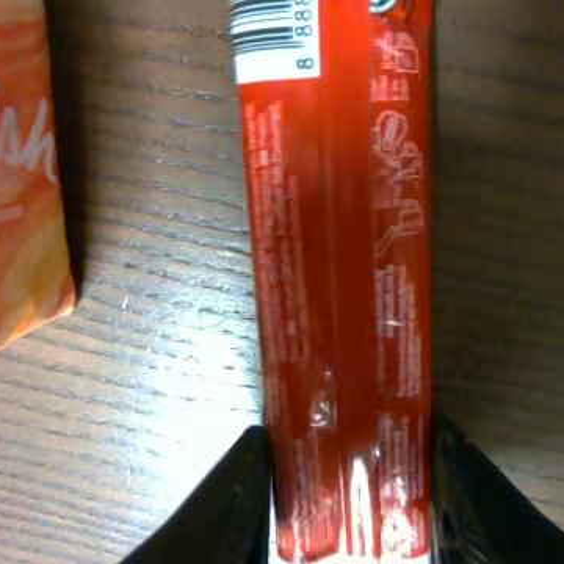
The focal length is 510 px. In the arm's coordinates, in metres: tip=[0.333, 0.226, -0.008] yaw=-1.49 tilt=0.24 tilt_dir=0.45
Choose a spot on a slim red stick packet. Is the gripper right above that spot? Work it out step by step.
Slim red stick packet: pixel (343, 235)
Where the gripper would land: (336, 466)
Offset right in the picture: about 0.002 m
Offset up in the picture: about 0.044 m
Picture right, in the arm's axes = (cos(yaw), sin(yaw)) = (cos(-1.49), sin(-1.49)) = (0.081, -0.997)
Picture up, in the arm's axes = (-sin(yaw), cos(yaw)) = (0.997, 0.081)
Move = offset right * picture right + offset up * picture up = 0.002 * (0.081, -0.997) + 0.044 * (0.997, 0.081) = (0.044, 0.002) m
New position = tip + move = (0.333, 0.226) + (0.044, 0.002) = (0.377, 0.228) m
Distance to move = sqrt(0.044^2 + 0.002^2) = 0.044 m
Lined up (within 0.02 m)? 0.044 >= 0.02, so no
